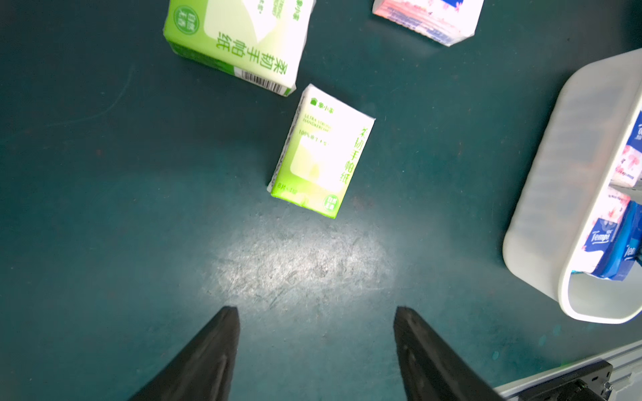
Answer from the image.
- If x increases rightward in the image, is the image x of the green packet at pixel (321, 152) minus the image x of the pink packet at pixel (427, 17) negative or positive?
= negative
- With the camera turning rightward, would whatever is at the centre of the current view leave the shot earlier or later than the white box at pixel (569, 181)?
= earlier
- Sweeping a ruler's edge bottom-to-top across the picture, which object does it meet first, the pink packet at pixel (427, 17) or the green packet at pixel (321, 152)?
= the green packet
- If the frame were rotated by two half-turns, where would the pink packet at pixel (427, 17) sit relative to the green packet at pixel (321, 152), right or left?
= right
- To drag a selection box from the center of the green packet at pixel (321, 152) to the center of the pink packet at pixel (427, 17) in top-origin pixel coordinates, would the y displacement be positive or negative?
= negative
